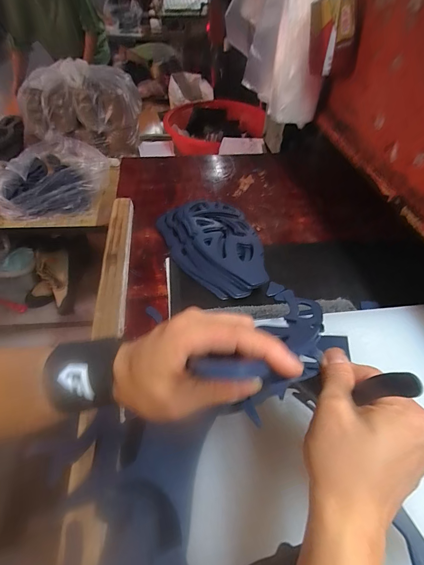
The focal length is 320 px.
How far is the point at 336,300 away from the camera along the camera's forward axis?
47.7 cm

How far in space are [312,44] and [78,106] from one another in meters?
0.839

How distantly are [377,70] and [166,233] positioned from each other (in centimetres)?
43.2

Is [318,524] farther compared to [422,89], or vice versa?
[422,89]

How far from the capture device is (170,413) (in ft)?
0.637

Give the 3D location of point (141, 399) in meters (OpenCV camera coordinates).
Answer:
(-0.044, 0.072, 0.199)

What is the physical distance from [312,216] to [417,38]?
0.299 m

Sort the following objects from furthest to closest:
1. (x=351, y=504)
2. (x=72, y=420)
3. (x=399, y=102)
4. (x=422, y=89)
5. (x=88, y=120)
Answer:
1. (x=88, y=120)
2. (x=399, y=102)
3. (x=422, y=89)
4. (x=72, y=420)
5. (x=351, y=504)

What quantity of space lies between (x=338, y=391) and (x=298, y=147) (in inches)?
32.39

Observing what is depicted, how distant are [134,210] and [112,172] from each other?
26.22 inches

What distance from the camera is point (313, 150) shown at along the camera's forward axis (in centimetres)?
88.4

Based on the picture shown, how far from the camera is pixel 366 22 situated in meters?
0.530

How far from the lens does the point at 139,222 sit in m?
0.611

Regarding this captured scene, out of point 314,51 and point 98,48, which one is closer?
point 314,51

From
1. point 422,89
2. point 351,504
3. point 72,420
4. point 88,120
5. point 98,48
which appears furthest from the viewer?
point 98,48

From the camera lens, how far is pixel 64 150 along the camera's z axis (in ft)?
3.454

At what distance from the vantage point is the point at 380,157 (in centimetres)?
51.5

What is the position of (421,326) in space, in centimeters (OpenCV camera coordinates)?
(25.7, 5.4, 39.3)

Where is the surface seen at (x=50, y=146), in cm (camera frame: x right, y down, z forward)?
(-53.9, -45.5, 107.2)

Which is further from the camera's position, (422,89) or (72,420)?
(422,89)

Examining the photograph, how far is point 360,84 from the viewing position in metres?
0.560

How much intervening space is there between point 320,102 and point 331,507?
2.315ft

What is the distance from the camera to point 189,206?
0.603 m
